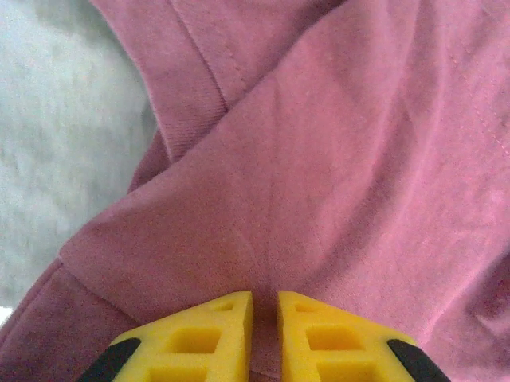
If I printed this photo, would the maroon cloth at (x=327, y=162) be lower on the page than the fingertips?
No.
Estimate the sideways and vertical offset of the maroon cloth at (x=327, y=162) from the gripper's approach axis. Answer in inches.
Right by 0.7 inches; up by 1.5 inches.
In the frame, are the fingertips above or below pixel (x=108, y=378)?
Above.
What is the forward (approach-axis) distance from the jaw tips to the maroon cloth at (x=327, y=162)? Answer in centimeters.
Approx. 2.1 centimeters.
